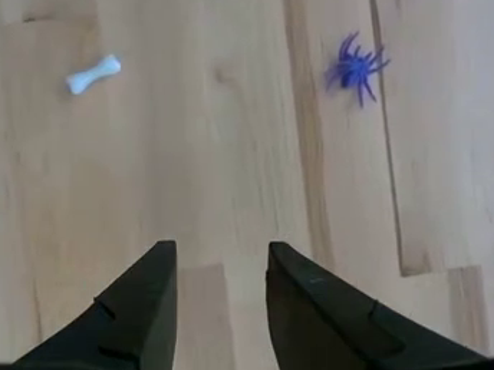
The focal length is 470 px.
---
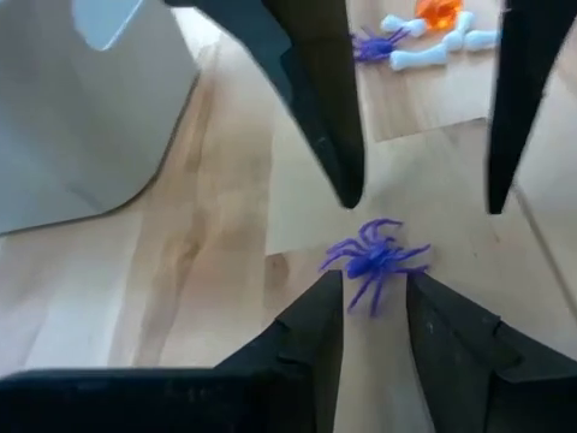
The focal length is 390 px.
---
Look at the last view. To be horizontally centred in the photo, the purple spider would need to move left.
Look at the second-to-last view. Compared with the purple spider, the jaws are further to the left in the image.
